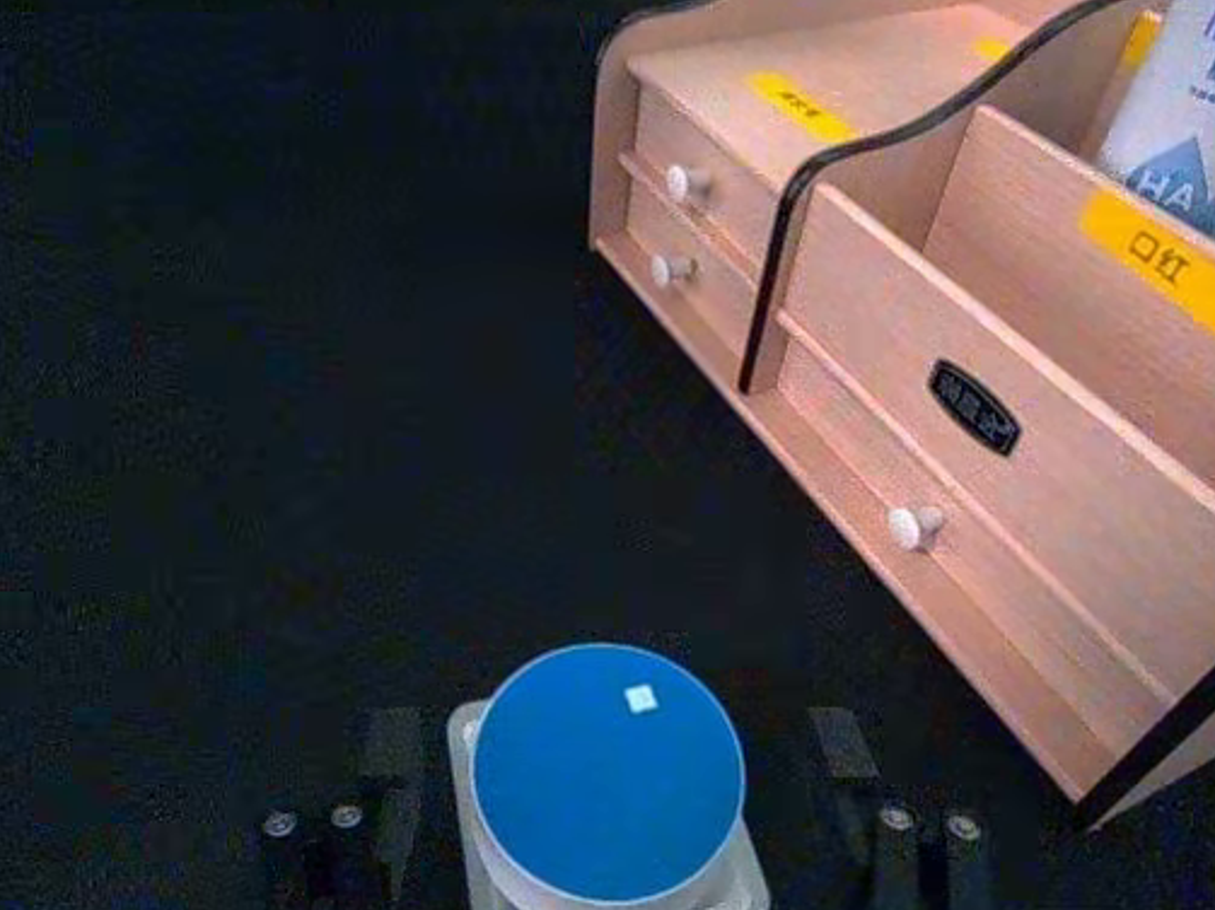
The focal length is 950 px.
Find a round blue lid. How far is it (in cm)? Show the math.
Pixel: (609, 773)
Edges: (474, 773), (742, 773)
Size in the image = 742 - 474 = 268 px
True size ≈ 5.2 cm
Depth = focal length × true size / size in the image = 950 × 5.2 / 268 = 18.4 cm
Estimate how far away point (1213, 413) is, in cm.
24.3
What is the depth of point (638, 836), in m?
0.175
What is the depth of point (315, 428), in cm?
32.3
